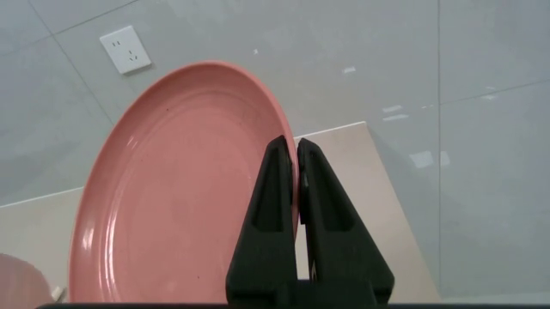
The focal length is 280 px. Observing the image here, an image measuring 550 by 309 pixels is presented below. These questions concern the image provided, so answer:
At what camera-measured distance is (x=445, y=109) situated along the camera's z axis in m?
0.565

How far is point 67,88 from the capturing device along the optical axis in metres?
0.621

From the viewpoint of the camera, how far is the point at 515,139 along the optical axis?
0.589 metres

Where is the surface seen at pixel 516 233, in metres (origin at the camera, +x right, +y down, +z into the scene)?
(0.654, 0.207, 0.735)

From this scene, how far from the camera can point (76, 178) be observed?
30.01 inches

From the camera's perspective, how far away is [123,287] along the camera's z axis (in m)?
0.157

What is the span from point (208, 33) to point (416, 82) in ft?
1.363

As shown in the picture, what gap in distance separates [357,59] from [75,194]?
0.752 m

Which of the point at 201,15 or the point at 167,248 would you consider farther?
the point at 201,15

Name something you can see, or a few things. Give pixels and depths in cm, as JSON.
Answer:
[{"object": "plate", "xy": [180, 189], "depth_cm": 16.3}]

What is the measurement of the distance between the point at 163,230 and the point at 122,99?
0.565 m

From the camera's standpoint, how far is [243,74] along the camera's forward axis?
5.35 inches

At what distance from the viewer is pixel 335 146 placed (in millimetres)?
544

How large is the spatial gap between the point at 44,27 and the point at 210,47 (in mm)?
335

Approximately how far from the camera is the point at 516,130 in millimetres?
577

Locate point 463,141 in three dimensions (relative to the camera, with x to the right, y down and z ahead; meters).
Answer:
(0.419, -0.033, 0.602)

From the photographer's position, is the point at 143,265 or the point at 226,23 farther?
the point at 226,23
